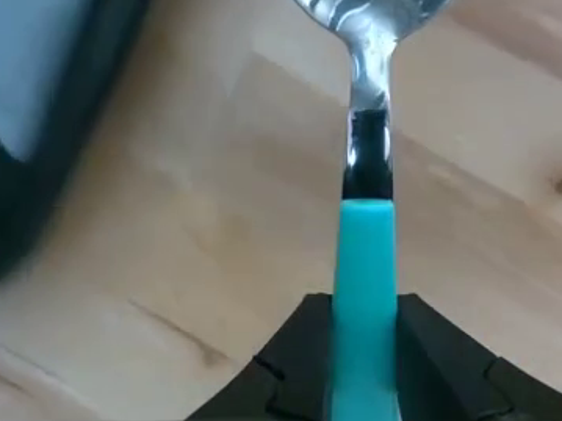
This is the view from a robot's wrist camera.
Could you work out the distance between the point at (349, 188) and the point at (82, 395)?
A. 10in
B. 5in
B.
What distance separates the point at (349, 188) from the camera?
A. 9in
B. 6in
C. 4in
C.
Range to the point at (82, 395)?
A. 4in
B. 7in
B.
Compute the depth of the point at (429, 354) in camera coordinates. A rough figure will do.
3in
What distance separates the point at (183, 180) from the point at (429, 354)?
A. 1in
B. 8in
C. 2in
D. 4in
D.
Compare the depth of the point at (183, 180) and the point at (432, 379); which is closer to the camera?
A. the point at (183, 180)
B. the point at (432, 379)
B.
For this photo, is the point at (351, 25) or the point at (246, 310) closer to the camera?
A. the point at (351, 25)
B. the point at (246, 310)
A.
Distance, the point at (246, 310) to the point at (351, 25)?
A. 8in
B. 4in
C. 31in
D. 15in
B.
